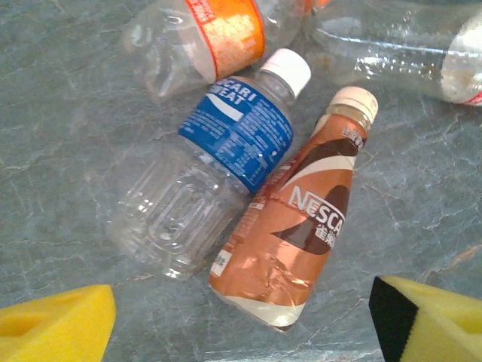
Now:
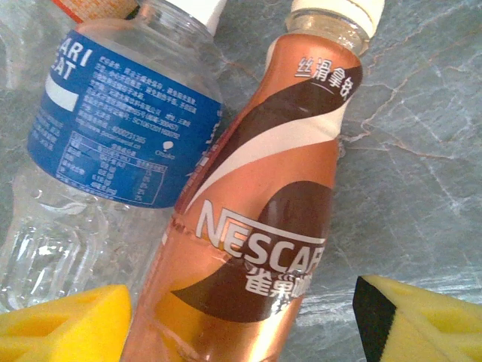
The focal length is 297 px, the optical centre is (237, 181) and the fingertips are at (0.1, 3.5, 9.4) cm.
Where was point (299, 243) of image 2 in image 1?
[340, 216]
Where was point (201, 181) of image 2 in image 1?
[290, 176]
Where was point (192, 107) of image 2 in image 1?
[289, 136]
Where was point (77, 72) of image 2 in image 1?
[246, 102]
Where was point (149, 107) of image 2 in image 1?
[275, 130]
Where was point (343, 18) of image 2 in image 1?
[362, 113]
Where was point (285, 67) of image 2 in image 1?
[334, 129]
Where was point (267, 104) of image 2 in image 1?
[326, 144]
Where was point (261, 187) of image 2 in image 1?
[325, 184]
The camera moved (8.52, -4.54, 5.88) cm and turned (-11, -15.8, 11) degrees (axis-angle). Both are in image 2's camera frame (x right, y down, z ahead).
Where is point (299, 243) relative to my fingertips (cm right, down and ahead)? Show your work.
Same point in image 1: (340, 216)
Lens distortion: small
With the camera's turn undone = (340, 216) rotated by (11, 15.8, -11) degrees = (444, 127)
Disparity in x = 444 - 299 = 145 px
Pixels from centre = 444 - 237 = 207 px
Depth = (focal length * move right - pixels from centre * move ahead) / disparity = (297 * 8.52 - 207 * 5.88) / 145 = (2530.44 - 1217.16) / 145 = 1313.28 / 145 = 9.1 cm
Right of the camera = (x - centre x) * depth / focal length = (299 - 237) * 9.1 / 297 = 1.9 cm
Down from the camera = (y - centre y) * depth / focal length = (243 - 181) * 9.1 / 297 = 1.9 cm
Offset = (right, down, depth) - fingertips = (1.9, 1.9, 9.1) - (0.1, 3.5, 9.4) = (1.8, -1.6, -0.3) cm
Would the fingertips close on that exact spot? maybe
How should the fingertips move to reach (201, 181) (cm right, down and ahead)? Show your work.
Same point in image 1: (290, 176)
Lens distortion: small
With the camera's turn undone = (290, 176) rotated by (11, 15.8, -11) degrees = (376, 95)
Disparity in x = 376 - 201 = 175 px
Pixels from centre = 376 - 237 = 139 px
Depth = (focal length * move right - pixels from centre * move ahead) / disparity = (297 * 8.52 - 139 * 5.88) / 175 = (2530.44 - 817.32) / 175 = 1713.12 / 175 = 9.8 cm
Right of the camera = (x - centre x) * depth / focal length = (201 - 237) * 9.8 / 297 = -1.2 cm
Down from the camera = (y - centre y) * depth / focal length = (181 - 181) * 9.8 / 297 = 0.0 cm
Offset = (right, down, depth) - fingertips = (-1.2, 0.0, 9.8) - (0.1, 3.5, 9.4) = (-1.3, -3.5, 0.4) cm
Would the fingertips close on that exact spot? no
